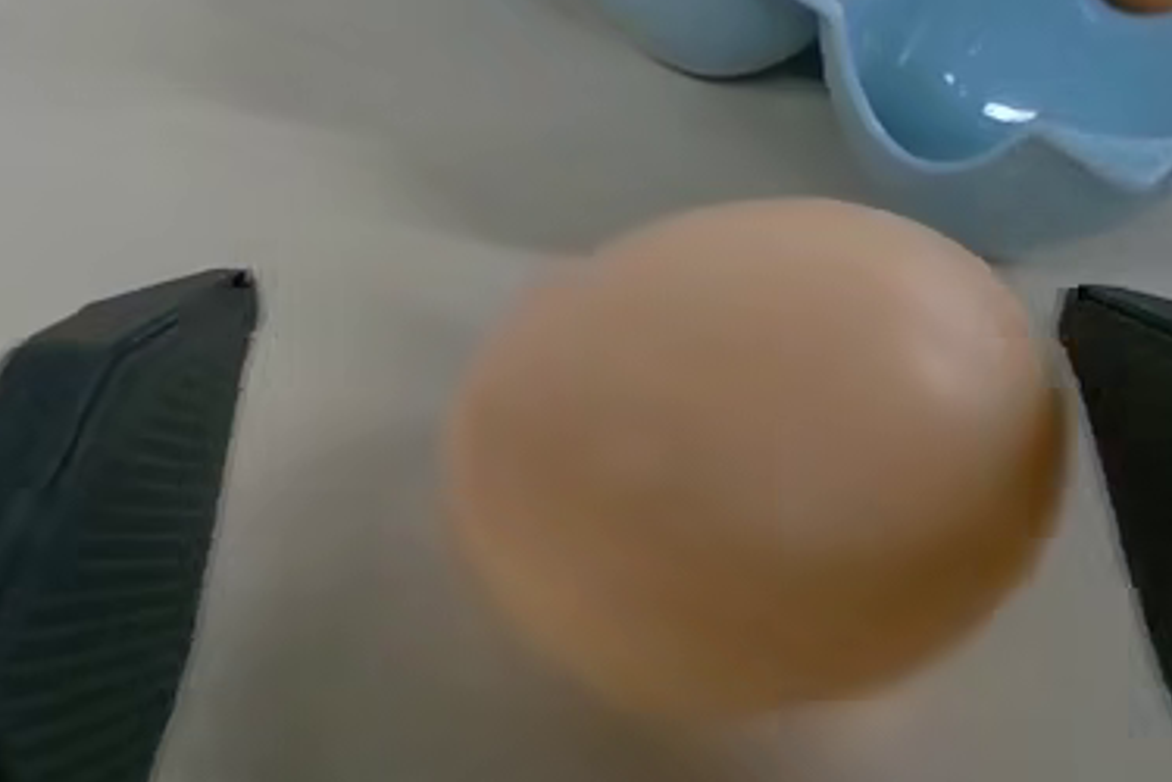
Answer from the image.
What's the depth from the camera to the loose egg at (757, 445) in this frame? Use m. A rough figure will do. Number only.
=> 0.08
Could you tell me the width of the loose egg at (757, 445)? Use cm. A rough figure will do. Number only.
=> 5
